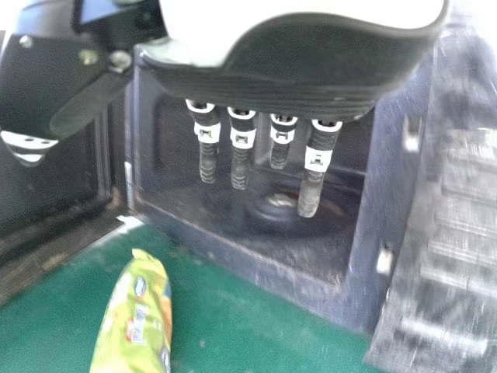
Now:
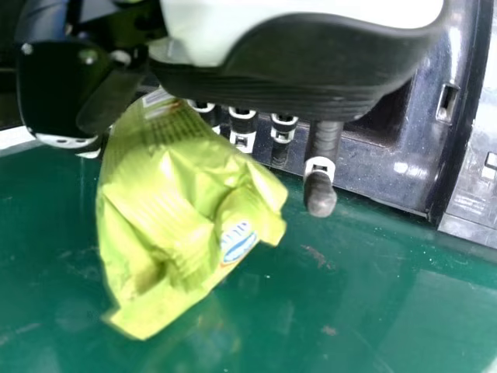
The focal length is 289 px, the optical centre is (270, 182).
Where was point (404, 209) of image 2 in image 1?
[353, 331]
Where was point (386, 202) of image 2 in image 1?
[340, 324]
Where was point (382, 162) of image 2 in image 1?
[334, 297]
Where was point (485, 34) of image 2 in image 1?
[415, 203]
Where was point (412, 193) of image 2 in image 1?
[359, 321]
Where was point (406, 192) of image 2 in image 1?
[354, 319]
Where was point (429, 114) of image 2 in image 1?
[367, 265]
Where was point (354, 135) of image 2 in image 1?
[311, 275]
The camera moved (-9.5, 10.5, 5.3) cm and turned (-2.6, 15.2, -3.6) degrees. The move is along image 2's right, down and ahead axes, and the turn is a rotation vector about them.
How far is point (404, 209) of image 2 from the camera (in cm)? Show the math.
Match in image 1: (353, 331)
Lens distortion: too large to triangulate
Depth: about 19.7 cm
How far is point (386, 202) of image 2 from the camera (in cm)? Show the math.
Match in image 1: (340, 324)
Lens distortion: too large to triangulate
Depth: about 20.1 cm
